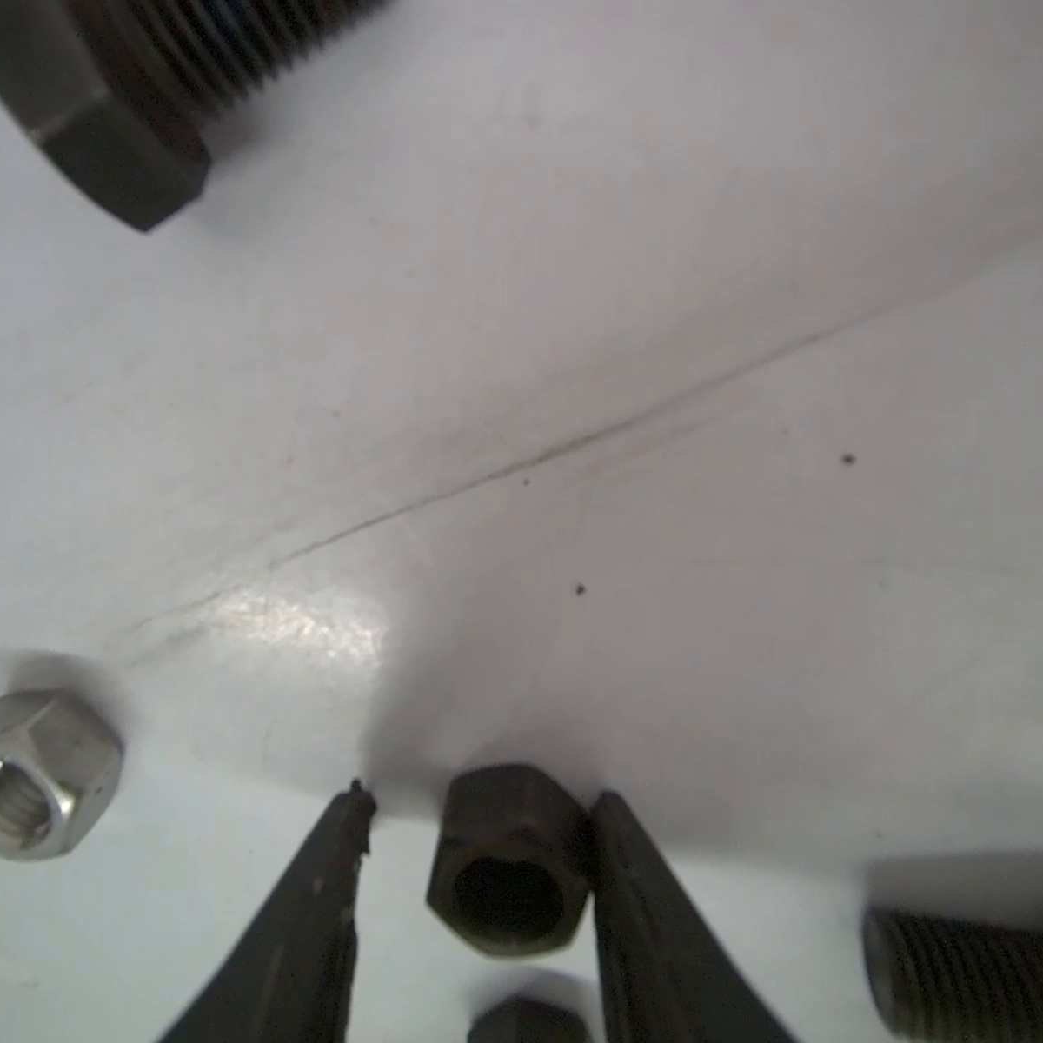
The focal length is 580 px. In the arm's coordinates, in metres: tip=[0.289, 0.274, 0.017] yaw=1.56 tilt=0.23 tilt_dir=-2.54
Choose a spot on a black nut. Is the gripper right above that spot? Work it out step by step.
Black nut: pixel (508, 866)
Spot straight below the gripper: (465, 828)
Error right in the image ≈ 0.007 m
Error up in the image ≈ -0.004 m
Image right, in the arm's axes = (cos(yaw), sin(yaw)) = (cos(1.56), sin(1.56)) = (0.011, 1.000)
Image up, in the arm's axes = (-sin(yaw), cos(yaw)) = (-1.000, 0.011)
Move = error right * image right + error up * image up = 0.007 * (0.011, 1.000) + (-0.004) * (-1.000, 0.011) = (0.004, 0.007) m
Target = tip + move = (0.289, 0.274) + (0.004, 0.007) = (0.293, 0.281) m
Length of the move = sqrt(0.004^2 + 0.007^2) = 0.008 m
Lined up (within 0.02 m)? 0.008 < 0.02, so yes
